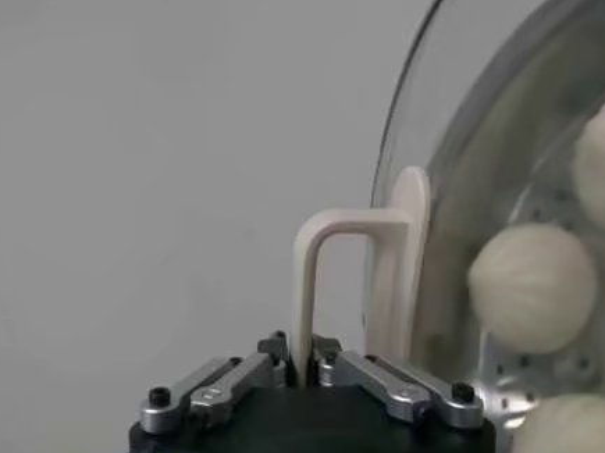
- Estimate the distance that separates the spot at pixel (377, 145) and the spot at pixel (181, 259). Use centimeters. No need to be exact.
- Around 26 centimeters.
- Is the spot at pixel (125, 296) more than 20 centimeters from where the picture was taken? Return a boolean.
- true
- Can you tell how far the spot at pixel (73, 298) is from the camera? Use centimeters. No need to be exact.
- Depth: 51 centimeters.
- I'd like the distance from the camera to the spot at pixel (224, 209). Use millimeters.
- Approximately 516 millimeters.
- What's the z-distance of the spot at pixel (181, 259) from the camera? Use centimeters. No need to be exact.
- The spot at pixel (181, 259) sits about 52 centimeters away.
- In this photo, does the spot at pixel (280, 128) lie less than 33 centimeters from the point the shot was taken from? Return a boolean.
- false
